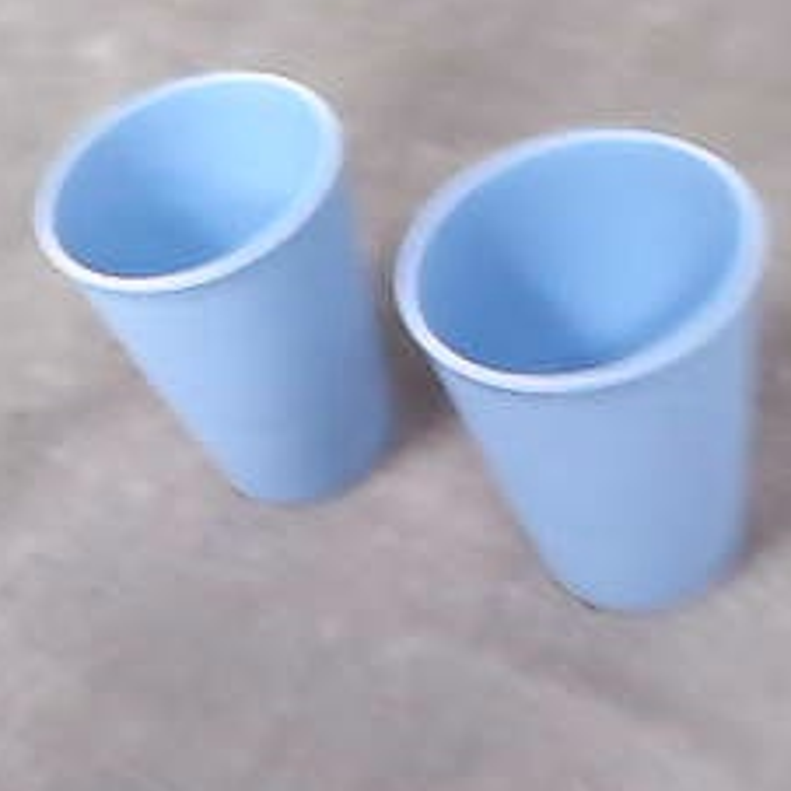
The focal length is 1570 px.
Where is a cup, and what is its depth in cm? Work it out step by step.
Position in the image: (197, 211)
Endpoints: (170, 84), (248, 493)
Size in the image = √((248 - 170)² + (493 - 84)²) = 416 px
Real size ≈ 12.0 cm
Depth = focal length × real size / size in the image = 1570 × 12.0 / 416 = 45.3 cm
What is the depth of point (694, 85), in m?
0.545
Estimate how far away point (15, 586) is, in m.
0.487
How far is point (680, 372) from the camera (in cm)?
33.9
